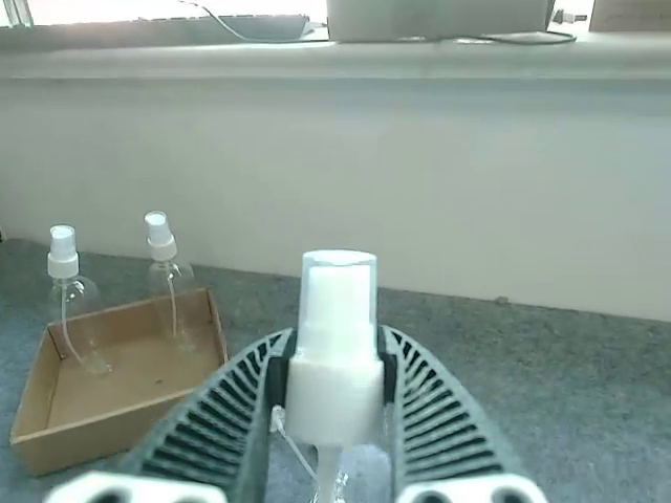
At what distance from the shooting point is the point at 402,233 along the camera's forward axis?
508 millimetres

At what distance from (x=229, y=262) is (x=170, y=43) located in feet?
0.853

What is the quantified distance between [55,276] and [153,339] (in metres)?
0.121

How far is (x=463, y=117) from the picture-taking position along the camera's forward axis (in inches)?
16.89

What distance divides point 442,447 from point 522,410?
334 mm

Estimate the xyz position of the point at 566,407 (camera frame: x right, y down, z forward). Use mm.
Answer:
(176, 125, 382)

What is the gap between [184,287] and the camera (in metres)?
0.447

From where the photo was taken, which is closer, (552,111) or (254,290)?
(552,111)

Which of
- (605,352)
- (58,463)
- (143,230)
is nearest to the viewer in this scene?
(58,463)

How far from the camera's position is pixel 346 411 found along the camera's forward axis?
0.112m

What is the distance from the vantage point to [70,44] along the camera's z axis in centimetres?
48.3

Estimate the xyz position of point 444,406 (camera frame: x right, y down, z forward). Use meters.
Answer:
(0.020, 0.031, 0.097)

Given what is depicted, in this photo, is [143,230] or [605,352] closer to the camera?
[605,352]

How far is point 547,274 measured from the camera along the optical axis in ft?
1.585

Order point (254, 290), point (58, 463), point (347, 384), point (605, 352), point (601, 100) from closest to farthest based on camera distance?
point (347, 384), point (58, 463), point (601, 100), point (605, 352), point (254, 290)

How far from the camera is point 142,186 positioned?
1.906 ft

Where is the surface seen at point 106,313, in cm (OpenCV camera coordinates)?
(-23.3, 6.0, 45.9)

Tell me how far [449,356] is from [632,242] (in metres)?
0.201

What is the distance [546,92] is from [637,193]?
0.123m

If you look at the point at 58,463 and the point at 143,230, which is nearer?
the point at 58,463

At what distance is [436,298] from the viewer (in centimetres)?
51.9

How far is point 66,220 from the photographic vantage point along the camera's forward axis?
652mm

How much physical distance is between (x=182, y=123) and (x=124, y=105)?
2.90 inches
